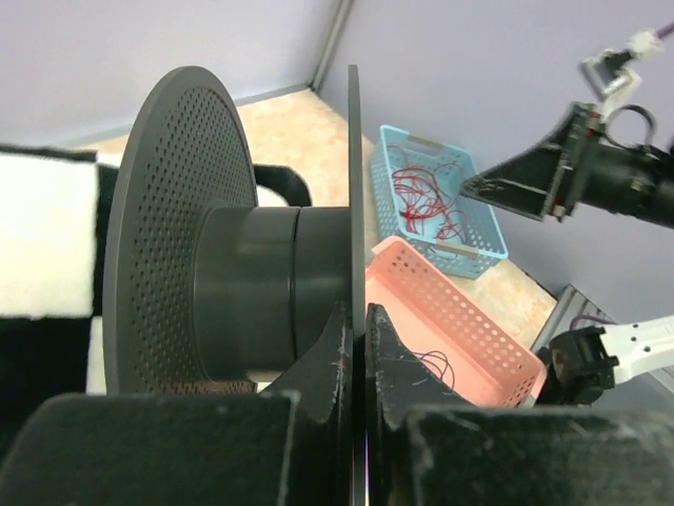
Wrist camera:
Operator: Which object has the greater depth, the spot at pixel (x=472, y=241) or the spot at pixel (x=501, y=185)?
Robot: My answer is the spot at pixel (x=472, y=241).
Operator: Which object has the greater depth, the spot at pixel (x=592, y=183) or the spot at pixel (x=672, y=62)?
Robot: My answer is the spot at pixel (x=672, y=62).
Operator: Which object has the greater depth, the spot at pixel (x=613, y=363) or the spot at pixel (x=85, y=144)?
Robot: My answer is the spot at pixel (x=85, y=144).
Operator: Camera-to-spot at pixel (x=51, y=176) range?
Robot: Maybe 39.3cm.
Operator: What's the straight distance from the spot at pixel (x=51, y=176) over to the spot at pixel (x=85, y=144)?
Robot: That's roughly 36.3cm.
